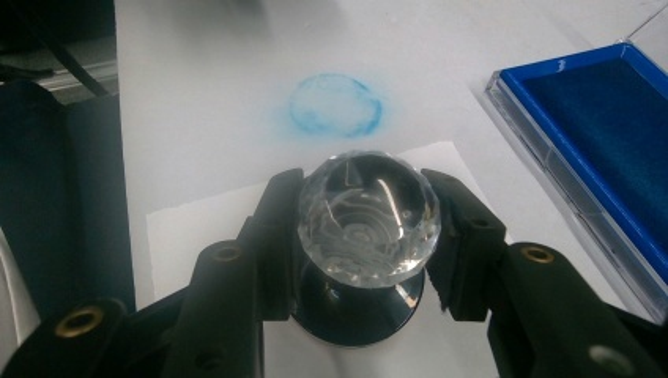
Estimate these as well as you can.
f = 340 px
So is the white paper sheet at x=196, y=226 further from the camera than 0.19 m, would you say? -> no
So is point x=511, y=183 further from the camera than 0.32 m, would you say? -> no
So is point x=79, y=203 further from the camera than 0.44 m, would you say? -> no
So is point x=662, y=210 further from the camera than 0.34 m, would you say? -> no
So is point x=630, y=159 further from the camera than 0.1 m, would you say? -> yes
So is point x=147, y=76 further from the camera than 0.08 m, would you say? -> yes
